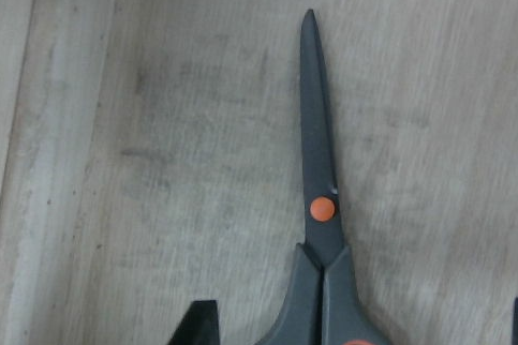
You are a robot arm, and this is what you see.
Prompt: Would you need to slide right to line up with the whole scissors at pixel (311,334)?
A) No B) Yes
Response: A) No

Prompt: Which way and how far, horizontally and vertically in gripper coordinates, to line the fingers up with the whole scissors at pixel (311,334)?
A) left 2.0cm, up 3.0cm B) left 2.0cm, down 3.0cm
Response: B) left 2.0cm, down 3.0cm

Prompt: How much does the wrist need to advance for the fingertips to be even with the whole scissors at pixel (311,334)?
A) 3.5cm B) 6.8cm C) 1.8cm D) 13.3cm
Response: A) 3.5cm

